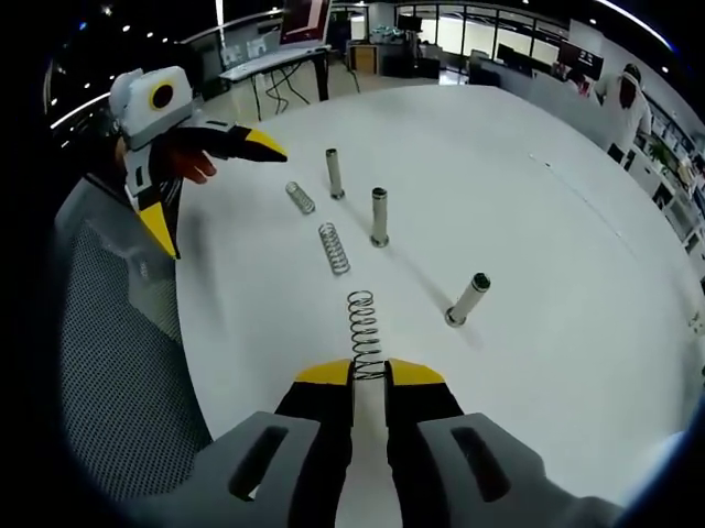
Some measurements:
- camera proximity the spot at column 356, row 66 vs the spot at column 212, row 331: spot at column 212, row 331
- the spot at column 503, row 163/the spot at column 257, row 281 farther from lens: spot at column 503, row 163
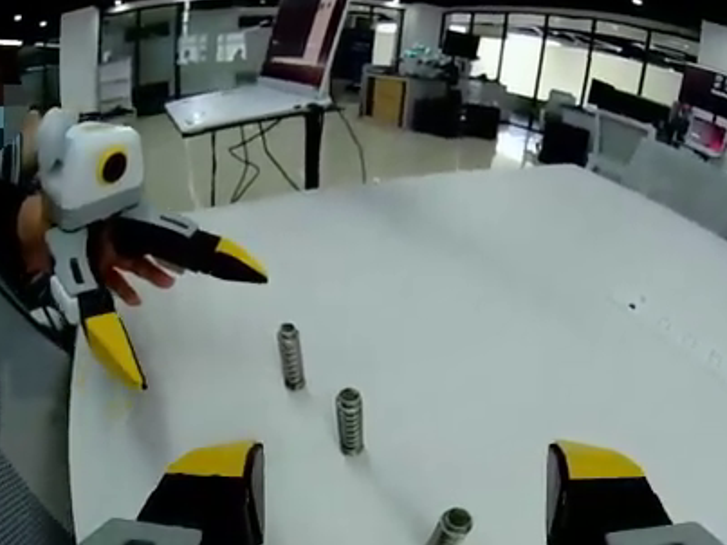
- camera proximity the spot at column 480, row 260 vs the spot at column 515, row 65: spot at column 480, row 260
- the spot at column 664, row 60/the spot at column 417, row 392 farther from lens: spot at column 664, row 60
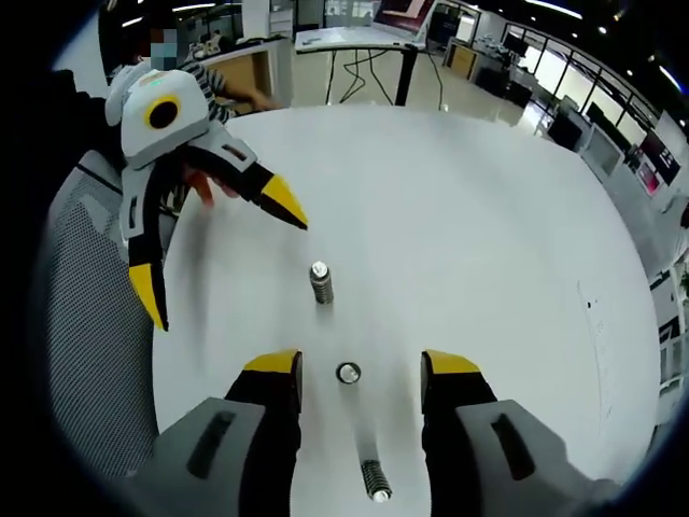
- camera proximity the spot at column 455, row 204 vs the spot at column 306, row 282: spot at column 306, row 282
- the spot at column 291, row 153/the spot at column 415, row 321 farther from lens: spot at column 291, row 153
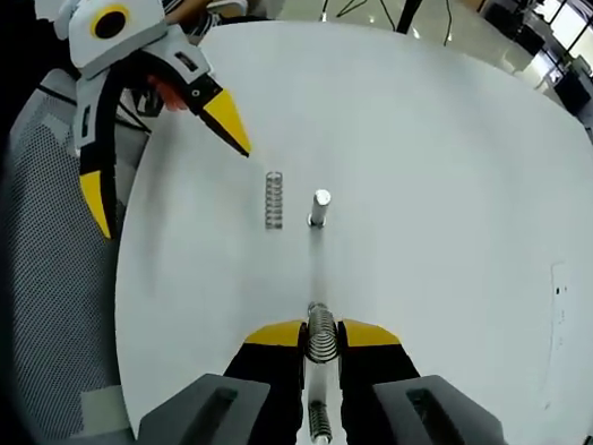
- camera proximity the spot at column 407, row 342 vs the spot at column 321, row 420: spot at column 321, row 420
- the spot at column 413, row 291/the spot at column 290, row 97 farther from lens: spot at column 290, row 97
